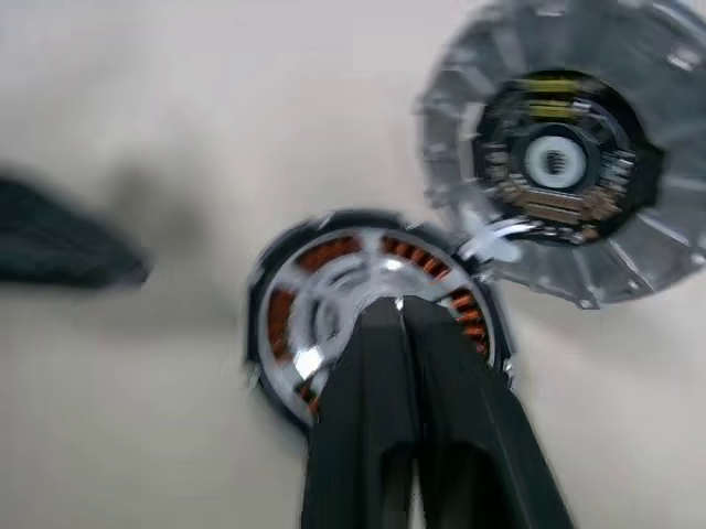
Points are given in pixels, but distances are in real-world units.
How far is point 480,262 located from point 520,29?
7.6 cm

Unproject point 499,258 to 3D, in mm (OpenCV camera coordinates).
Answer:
(53, -2, 152)

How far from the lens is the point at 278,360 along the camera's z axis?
0.444 ft

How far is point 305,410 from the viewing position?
0.128m

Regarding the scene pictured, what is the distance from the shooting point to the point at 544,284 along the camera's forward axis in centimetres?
14.5

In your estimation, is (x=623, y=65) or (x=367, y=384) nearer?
(x=367, y=384)

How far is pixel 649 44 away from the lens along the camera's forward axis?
0.094 meters

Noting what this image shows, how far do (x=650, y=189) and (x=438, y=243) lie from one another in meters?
0.071

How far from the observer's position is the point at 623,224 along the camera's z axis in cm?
12.0

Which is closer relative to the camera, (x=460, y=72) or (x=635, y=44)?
(x=635, y=44)

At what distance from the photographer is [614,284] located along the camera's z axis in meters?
0.128

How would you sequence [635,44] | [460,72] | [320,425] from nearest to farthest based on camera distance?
[320,425] < [635,44] < [460,72]

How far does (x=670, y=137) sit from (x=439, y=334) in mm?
78

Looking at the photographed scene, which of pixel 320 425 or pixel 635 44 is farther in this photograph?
pixel 635 44

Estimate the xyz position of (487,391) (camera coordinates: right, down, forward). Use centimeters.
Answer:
(2.0, 1.9, 6.3)

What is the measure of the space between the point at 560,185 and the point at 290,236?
0.293 ft

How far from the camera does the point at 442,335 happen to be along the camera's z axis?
75 mm

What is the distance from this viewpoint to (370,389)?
0.215 feet

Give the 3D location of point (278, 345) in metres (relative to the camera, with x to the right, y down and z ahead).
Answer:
(-0.022, 0.026, 0.138)

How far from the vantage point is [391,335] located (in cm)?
7.7

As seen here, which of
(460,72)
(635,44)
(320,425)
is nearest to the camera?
(320,425)

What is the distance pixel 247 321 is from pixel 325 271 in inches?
1.31

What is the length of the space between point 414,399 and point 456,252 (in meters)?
0.107
